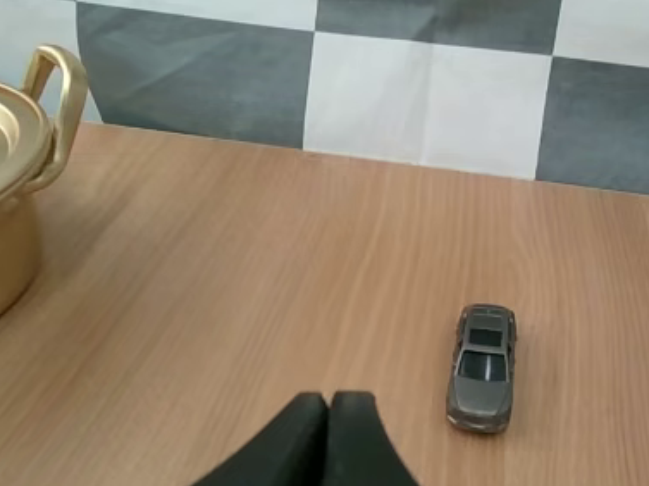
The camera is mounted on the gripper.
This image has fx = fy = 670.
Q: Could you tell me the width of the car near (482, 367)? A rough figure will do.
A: That'd be about 1 inch.
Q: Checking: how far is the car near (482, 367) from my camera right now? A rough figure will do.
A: Around 11 inches.
